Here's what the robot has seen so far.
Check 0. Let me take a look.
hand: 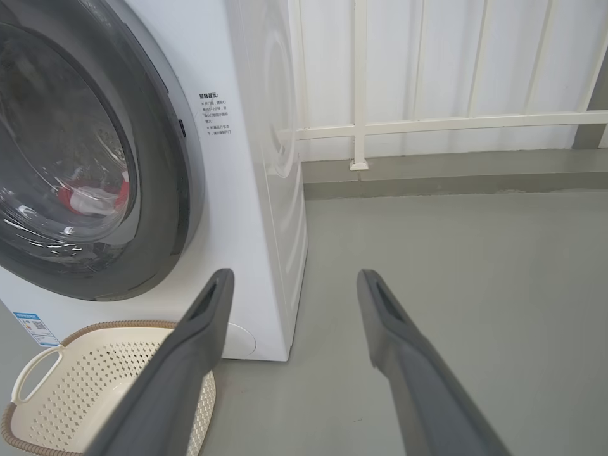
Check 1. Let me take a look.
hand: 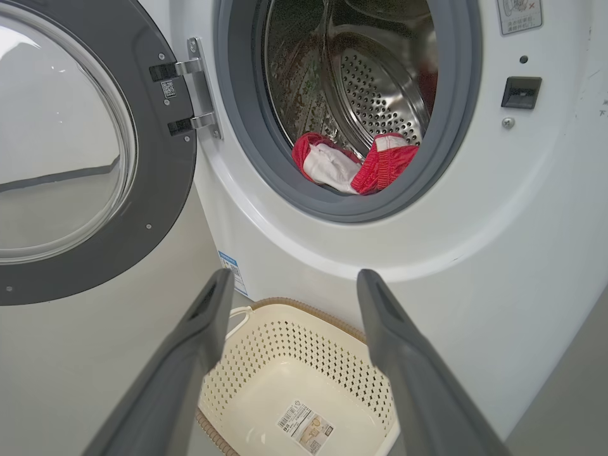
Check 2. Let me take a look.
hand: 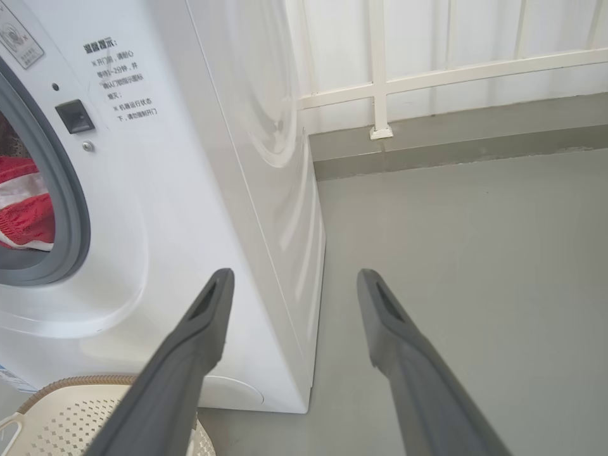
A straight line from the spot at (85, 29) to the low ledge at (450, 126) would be 1.085 m long.
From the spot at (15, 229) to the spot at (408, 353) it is 0.404 m.
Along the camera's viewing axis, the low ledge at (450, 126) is 1.052 m out.
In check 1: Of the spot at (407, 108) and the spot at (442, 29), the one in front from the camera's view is the spot at (442, 29).
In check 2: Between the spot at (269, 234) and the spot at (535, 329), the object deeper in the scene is the spot at (535, 329).
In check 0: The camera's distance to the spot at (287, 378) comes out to 0.565 m.
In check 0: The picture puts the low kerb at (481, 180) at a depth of 1.129 m.
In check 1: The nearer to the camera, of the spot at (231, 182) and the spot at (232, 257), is the spot at (231, 182).
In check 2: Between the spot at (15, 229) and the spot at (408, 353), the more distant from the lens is the spot at (15, 229).
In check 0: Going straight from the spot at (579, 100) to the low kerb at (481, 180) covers 0.477 m.
